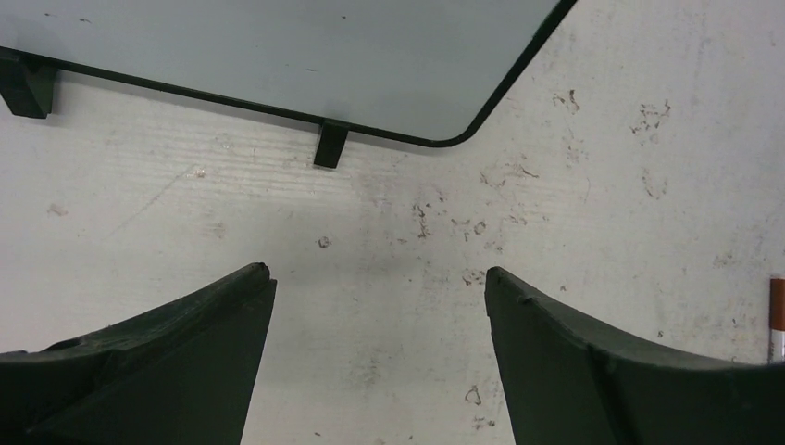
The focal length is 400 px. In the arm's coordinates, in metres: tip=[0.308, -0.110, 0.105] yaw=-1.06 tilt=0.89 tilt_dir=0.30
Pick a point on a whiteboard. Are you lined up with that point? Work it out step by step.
Whiteboard: pixel (393, 67)
Where the gripper would land if lowered vertically: (343, 252)
Gap right in the image ≈ 0.011 m
Gap up in the image ≈ 0.085 m
Image right, in the arm's axes = (cos(yaw), sin(yaw)) = (cos(-1.06), sin(-1.06)) = (0.489, -0.872)
Image up, in the arm's axes = (-sin(yaw), cos(yaw)) = (0.872, 0.489)
Move = gap right × image right + gap up × image up = 0.011 × (0.489, -0.872) + 0.085 × (0.872, 0.489) = (0.079, 0.032) m
Target = tip + move = (0.308, -0.110) + (0.079, 0.032) = (0.387, -0.078) m
Distance to move = √(0.079² + 0.032²) = 0.085 m
Lined up (within 0.02 m)? 0.085 ≥ 0.02, so no
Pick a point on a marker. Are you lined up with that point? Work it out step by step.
Marker: pixel (778, 282)
Where the gripper would land if lowered vertically: (343, 252)
Gap right in the image ≈ 0.346 m
Gap up in the image ≈ -0.028 m
Image right, in the arm's axes = (cos(yaw), sin(yaw)) = (cos(-1.06), sin(-1.06)) = (0.489, -0.872)
Image up, in the arm's axes = (-sin(yaw), cos(yaw)) = (0.872, 0.489)
Move = gap right × image right + gap up × image up = 0.346 × (0.489, -0.872) + (-0.028) × (0.872, 0.489) = (0.145, -0.315) m
Target = tip + move = (0.308, -0.110) + (0.145, -0.315) = (0.453, -0.425) m
Distance to move = √(0.145² + (-0.315)²) = 0.347 m
Lined up (within 0.02 m)? 0.347 ≥ 0.02, so no
